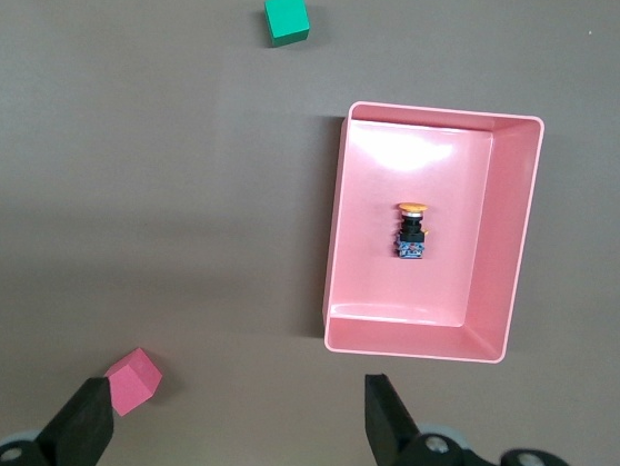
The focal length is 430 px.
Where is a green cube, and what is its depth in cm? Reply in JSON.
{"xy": [288, 20], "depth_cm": 55.0}
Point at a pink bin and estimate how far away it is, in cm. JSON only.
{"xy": [438, 306], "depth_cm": 66.1}
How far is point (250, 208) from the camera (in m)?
0.64
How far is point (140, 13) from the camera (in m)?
0.60
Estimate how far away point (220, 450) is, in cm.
70.0
